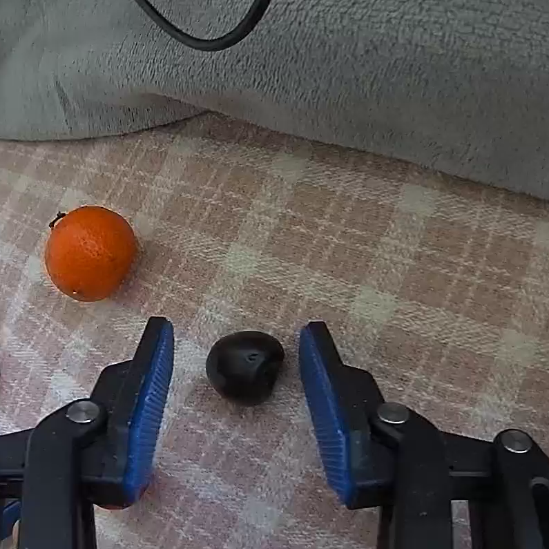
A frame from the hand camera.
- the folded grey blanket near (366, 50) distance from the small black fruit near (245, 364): 93 mm.
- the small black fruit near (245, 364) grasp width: 22 mm.
